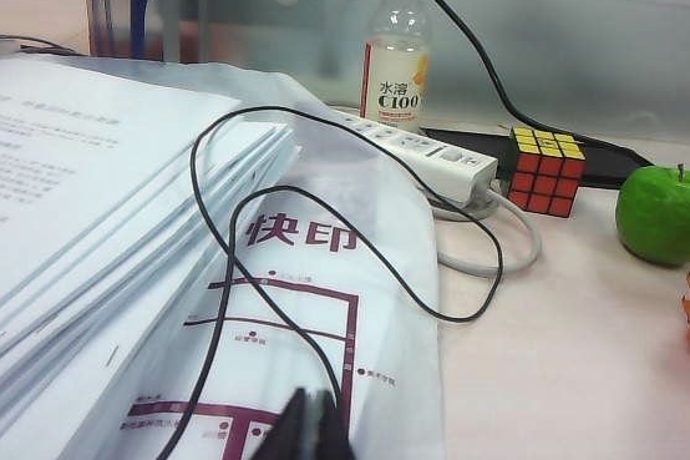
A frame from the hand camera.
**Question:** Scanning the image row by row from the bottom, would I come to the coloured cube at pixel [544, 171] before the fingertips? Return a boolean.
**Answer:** False

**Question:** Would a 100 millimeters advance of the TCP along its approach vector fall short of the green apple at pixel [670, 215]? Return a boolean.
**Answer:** True

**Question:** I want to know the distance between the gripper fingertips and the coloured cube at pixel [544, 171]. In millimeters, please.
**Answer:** 428

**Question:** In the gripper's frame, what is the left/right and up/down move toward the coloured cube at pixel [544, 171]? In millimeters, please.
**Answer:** right: 159, then down: 157

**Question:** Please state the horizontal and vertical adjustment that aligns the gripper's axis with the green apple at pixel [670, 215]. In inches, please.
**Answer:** right: 9.2, then down: 6.1

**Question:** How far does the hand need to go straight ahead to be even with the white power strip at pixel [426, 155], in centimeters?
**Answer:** 37.0

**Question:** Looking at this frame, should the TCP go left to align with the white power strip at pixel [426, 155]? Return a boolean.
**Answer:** False

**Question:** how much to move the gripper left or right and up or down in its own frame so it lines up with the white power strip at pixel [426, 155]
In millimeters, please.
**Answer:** right: 56, then down: 144

